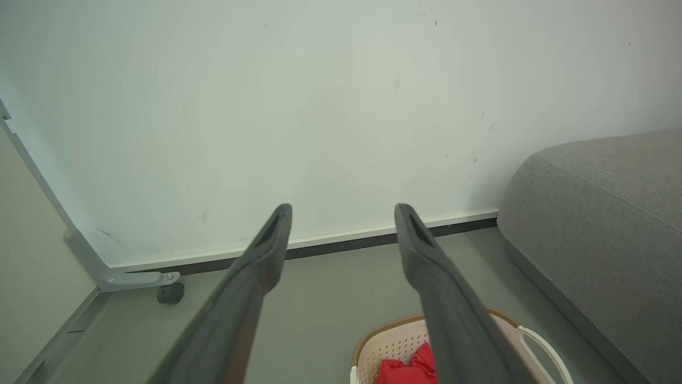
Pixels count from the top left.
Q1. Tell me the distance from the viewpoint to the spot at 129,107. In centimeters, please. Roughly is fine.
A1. 52 centimeters

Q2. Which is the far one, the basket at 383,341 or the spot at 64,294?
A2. the spot at 64,294

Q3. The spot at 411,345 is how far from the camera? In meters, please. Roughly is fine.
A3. 0.48 meters

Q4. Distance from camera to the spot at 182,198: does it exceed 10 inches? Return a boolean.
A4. true

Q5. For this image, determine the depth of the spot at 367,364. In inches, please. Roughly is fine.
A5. 17 inches

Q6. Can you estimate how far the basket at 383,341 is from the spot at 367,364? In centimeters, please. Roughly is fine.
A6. 5 centimeters

